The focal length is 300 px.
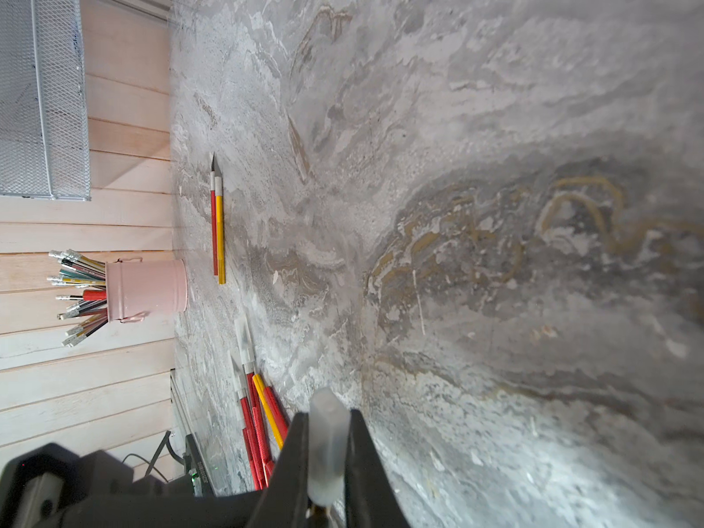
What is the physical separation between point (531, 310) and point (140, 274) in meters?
0.548

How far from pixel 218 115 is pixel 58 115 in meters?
0.348

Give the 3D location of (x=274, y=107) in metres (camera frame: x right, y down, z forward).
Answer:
(-0.061, -0.113, 0.223)

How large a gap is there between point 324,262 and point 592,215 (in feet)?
0.431

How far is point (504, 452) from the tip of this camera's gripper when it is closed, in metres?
0.064

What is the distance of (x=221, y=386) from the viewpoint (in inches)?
14.92

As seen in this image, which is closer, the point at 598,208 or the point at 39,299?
the point at 598,208

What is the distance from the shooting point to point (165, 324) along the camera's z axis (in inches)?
26.05

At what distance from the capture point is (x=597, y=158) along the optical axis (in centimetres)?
8.6

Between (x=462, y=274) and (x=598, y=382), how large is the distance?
0.048m

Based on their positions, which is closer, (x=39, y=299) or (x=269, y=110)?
(x=269, y=110)

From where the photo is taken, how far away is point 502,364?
10.8 cm

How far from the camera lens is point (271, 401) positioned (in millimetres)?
246

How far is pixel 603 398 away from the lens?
0.089m

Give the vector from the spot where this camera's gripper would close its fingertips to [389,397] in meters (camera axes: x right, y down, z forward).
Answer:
(0.025, 0.013, 0.056)

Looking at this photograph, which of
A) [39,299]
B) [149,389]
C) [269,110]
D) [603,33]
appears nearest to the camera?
[603,33]

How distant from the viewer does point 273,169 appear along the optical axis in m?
0.231

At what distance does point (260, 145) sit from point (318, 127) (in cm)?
9.0

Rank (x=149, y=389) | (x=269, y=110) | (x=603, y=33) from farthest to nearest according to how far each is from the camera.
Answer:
(x=149, y=389)
(x=269, y=110)
(x=603, y=33)

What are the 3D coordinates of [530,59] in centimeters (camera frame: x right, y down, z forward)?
(5.5, -5.9, 9.6)

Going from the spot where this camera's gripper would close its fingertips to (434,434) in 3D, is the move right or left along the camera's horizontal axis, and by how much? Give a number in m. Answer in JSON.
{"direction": "right", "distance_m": 0.042}

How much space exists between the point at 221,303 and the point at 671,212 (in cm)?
37.4

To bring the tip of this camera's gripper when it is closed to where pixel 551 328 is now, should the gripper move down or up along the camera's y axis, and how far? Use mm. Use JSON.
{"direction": "up", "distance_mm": 31}

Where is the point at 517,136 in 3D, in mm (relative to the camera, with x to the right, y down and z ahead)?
(53, -39, 100)

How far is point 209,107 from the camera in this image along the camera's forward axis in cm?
35.1

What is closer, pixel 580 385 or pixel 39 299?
pixel 580 385

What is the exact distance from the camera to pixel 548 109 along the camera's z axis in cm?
9.3
